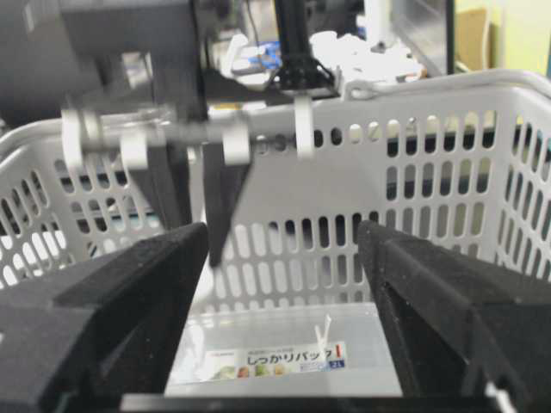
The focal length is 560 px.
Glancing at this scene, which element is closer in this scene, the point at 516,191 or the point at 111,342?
the point at 111,342

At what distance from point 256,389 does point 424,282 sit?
310 mm

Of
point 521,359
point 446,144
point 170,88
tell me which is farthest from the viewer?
point 446,144

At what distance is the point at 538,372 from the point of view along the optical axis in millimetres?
77

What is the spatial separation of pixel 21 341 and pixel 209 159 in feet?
0.652

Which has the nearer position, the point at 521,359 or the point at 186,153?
the point at 521,359

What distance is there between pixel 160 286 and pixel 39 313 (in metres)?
0.035

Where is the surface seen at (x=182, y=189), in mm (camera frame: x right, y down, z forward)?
(-47, -13, 292)

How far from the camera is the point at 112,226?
0.426 m

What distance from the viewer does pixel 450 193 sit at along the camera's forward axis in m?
0.409

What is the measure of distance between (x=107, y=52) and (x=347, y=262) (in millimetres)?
247

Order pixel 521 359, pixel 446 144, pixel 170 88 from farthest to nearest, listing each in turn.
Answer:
1. pixel 446 144
2. pixel 170 88
3. pixel 521 359

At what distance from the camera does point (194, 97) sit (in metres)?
0.275

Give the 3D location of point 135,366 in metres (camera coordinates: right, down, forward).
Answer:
(-0.029, 0.032, 0.119)

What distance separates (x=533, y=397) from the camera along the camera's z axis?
74 millimetres

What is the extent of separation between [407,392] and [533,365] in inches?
1.76

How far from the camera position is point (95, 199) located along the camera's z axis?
41.7cm

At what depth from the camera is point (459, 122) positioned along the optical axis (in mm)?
386

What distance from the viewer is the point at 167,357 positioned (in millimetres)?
125

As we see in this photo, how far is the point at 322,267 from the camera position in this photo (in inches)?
16.53

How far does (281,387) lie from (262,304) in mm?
79

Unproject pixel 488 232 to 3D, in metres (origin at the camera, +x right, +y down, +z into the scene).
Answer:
(0.163, 0.014, 0.422)

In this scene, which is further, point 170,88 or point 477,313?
point 170,88
